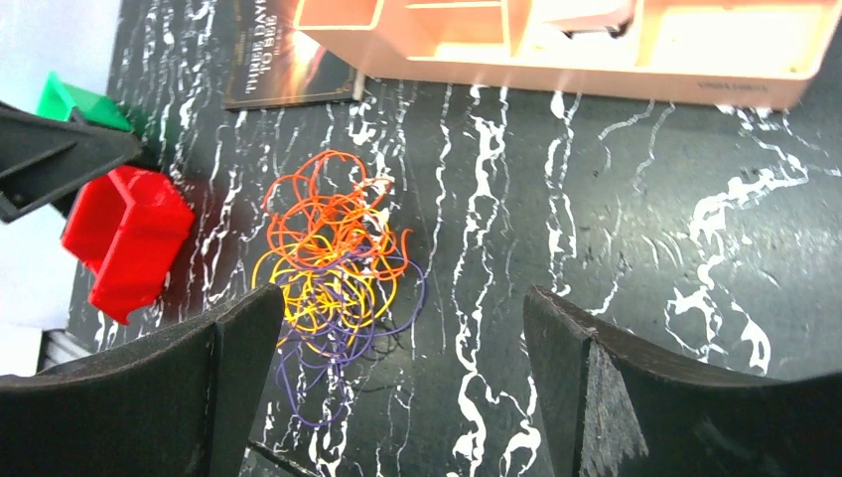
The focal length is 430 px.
> Quick check: the red bin wider than 6cm? Yes or no?
Yes.
> Distance between the red bin at (130, 221) and the book at (288, 74) please
Use a full sentence.
Measured in 3D, the distance from the red bin at (130, 221) to the book at (288, 74) is 23.6cm.
> What's the camera's distance to the red bin? Use a full sentence.
The red bin appears at a camera distance of 46.7cm.
